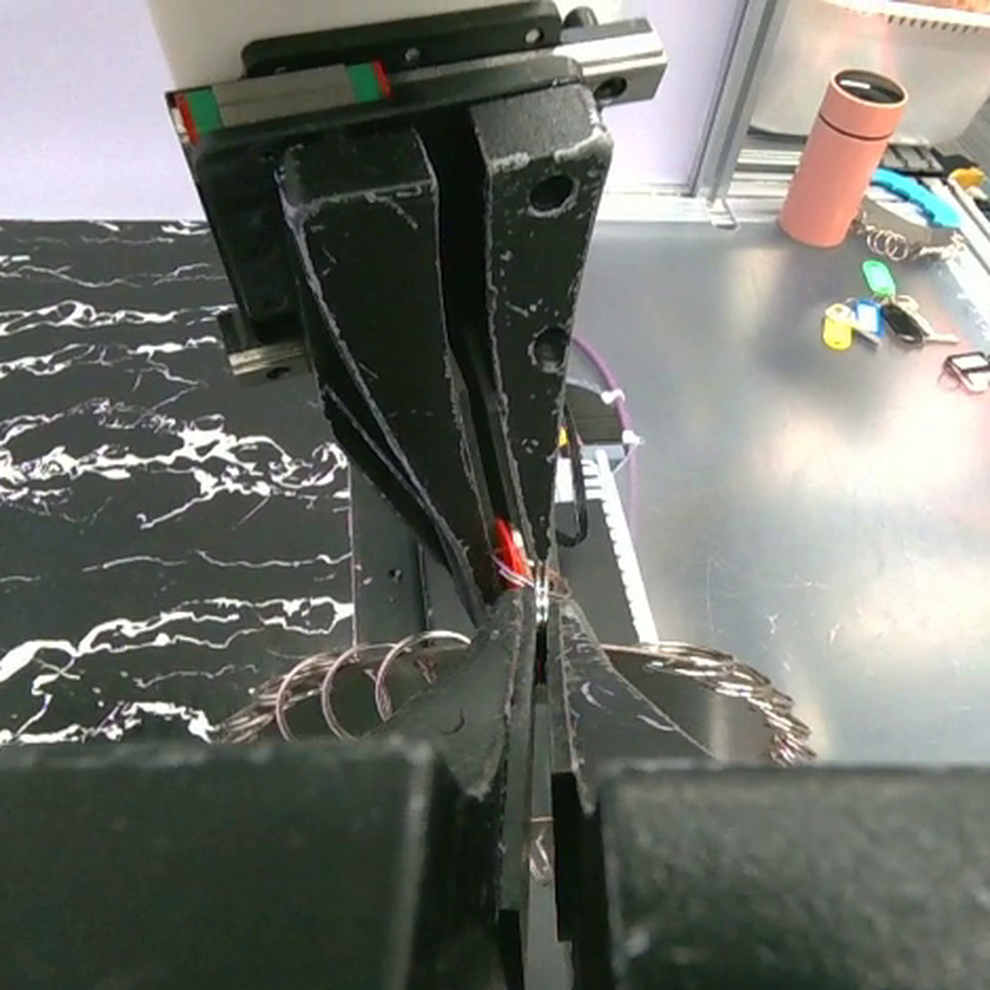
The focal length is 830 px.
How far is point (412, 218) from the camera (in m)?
0.122
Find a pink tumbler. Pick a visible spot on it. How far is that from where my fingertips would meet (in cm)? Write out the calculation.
Where the fingertips would meet: pixel (547, 621), depth ≈ 14.9 cm
Pink tumbler: pixel (858, 121), depth ≈ 66.3 cm
Forward = object depth - fingertip depth = 66.3 - 14.9 = 51.4 cm
Right of the fingertips ≈ 24.6 cm
Down from the fingertips ≈ -33.9 cm
Total distance = sqrt(forward^2 + right^2 + down^2) = sqrt(51.4^2 + 24.6^2 + (-33.9)^2) = 66.3 cm
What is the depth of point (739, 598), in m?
0.506
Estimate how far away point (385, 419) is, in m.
0.150
